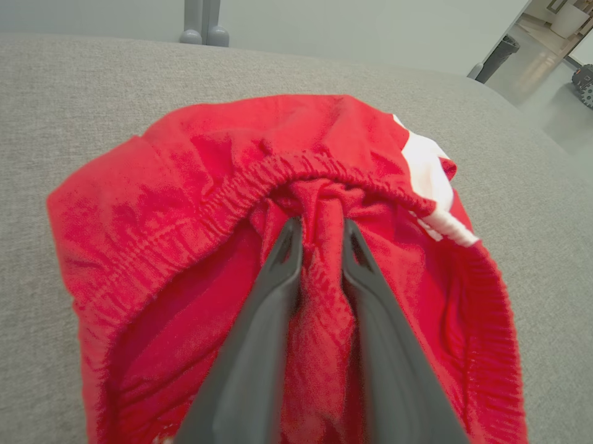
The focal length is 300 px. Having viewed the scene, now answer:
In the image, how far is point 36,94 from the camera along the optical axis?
0.585 ft

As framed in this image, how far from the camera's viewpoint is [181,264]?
0.307 feet

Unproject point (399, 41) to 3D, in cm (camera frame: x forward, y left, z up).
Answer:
(74.3, -26.5, 46.8)

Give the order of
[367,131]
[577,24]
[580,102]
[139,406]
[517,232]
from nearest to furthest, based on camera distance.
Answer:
[139,406] → [367,131] → [517,232] → [580,102] → [577,24]

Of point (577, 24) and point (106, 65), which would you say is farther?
point (577, 24)

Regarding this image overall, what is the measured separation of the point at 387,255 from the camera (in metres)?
0.10

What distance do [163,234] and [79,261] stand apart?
2.4 cm

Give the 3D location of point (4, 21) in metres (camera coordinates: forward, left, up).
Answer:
(0.391, 0.399, 0.273)

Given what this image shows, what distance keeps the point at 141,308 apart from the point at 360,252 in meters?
0.07

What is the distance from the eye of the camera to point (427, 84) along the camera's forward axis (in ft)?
1.28

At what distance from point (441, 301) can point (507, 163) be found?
0.28 meters

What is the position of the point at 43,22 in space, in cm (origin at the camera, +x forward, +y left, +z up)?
(41.0, 35.8, 28.2)

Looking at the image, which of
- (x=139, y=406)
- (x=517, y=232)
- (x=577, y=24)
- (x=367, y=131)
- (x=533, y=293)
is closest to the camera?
(x=139, y=406)

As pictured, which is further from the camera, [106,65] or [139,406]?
[106,65]

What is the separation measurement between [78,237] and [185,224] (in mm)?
30

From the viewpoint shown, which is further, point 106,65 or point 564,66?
point 564,66

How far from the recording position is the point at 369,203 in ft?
0.36

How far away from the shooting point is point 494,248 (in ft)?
0.74

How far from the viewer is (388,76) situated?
1.218 feet

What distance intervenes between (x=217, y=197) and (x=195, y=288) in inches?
1.23

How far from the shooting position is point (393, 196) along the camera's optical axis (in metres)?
0.11

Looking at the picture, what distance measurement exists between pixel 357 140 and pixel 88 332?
0.367 ft

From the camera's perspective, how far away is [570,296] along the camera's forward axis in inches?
8.96
